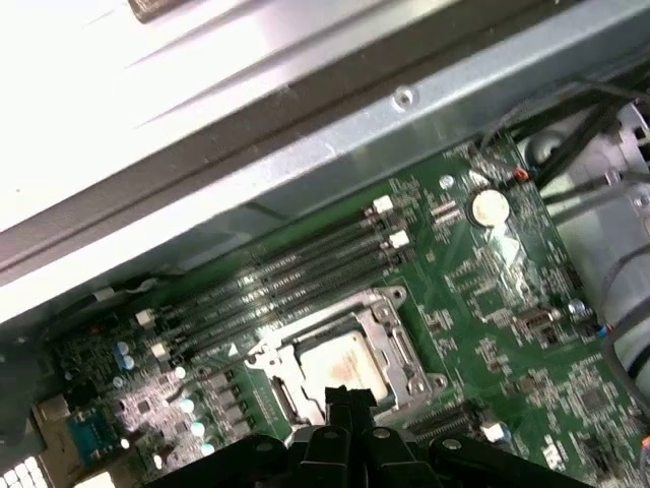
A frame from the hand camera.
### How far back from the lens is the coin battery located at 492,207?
Around 222 millimetres

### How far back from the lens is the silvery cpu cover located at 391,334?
Around 227 millimetres

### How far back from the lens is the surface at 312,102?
Around 84 millimetres

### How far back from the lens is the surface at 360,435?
Around 117 millimetres

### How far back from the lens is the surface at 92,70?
Around 266 millimetres

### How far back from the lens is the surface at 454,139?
Around 220 millimetres

